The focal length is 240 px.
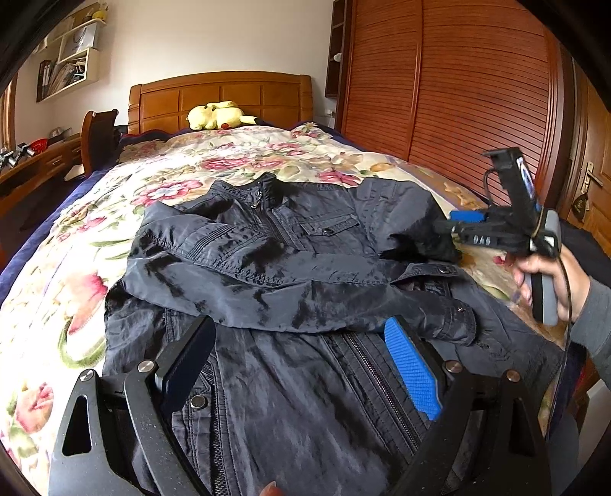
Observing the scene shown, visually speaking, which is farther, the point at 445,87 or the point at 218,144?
the point at 218,144

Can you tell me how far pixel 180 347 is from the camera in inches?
3.12

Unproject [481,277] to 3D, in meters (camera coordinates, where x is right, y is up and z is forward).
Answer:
(0.326, -0.035, 0.327)

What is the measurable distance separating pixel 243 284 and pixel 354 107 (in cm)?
145.7

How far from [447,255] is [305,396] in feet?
0.992

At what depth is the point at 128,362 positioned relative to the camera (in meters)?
0.167

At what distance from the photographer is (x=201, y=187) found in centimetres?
56.6

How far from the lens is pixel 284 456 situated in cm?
11.3

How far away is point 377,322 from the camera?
0.706ft

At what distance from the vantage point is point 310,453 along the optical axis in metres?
0.115

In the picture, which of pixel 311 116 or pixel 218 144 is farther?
pixel 311 116

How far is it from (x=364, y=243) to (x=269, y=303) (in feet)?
0.673

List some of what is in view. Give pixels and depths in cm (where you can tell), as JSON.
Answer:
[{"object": "floral bedspread", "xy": [76, 290]}, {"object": "wooden headboard", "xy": [221, 95], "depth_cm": 128.6}, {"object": "slatted wooden wardrobe", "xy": [458, 83]}, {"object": "yellow plush toy", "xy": [217, 114], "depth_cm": 121.6}, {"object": "dark navy jacket", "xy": [290, 266], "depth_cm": 31.4}, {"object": "desk", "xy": [34, 163]}]

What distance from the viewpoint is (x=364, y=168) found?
722mm

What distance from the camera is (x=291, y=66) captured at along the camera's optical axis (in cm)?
135.0

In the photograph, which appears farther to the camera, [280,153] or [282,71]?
[282,71]

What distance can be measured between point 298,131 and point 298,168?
0.882 metres

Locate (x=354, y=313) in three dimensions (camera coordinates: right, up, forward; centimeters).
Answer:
(5.6, -5.5, 22.5)
